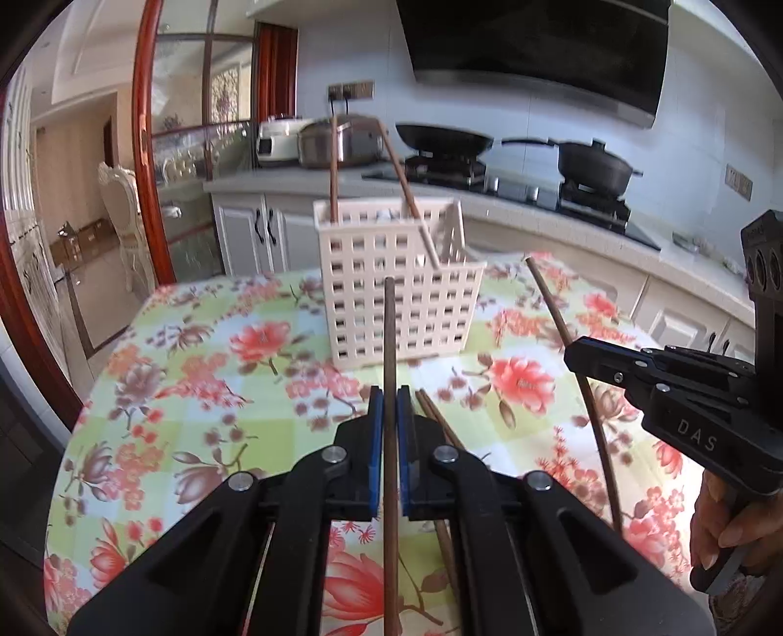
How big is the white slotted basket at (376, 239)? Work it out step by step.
True size ≈ 16.2 cm
Edge pixels: (394, 198), (414, 357)
Size in pixels = √((414 - 394)² + (357 - 198)²) = 160 px
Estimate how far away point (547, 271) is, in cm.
52.9
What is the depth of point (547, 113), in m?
0.813
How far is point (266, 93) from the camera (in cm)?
113.7
